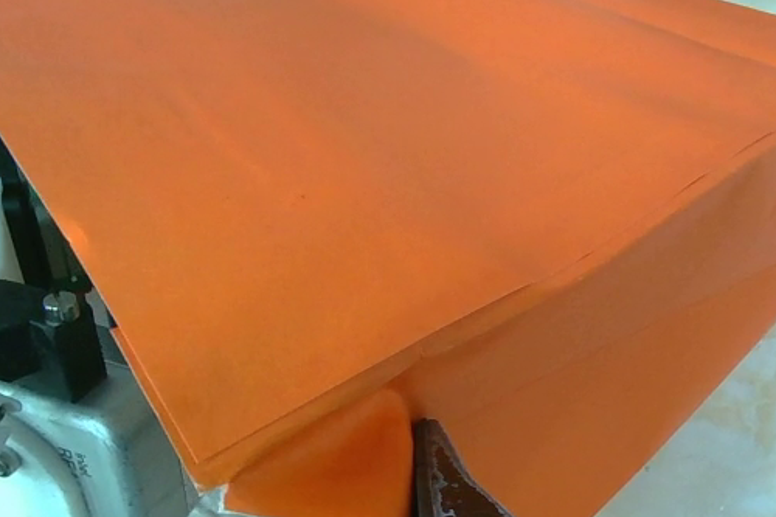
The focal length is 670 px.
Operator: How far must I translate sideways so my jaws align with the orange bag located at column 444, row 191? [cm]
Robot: Right 0.6cm.
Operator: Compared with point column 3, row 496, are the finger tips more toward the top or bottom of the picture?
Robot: Top.
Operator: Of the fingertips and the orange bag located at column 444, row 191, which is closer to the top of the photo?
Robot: The orange bag located at column 444, row 191.
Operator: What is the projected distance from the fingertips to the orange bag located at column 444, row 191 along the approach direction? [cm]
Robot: About 3.7cm.
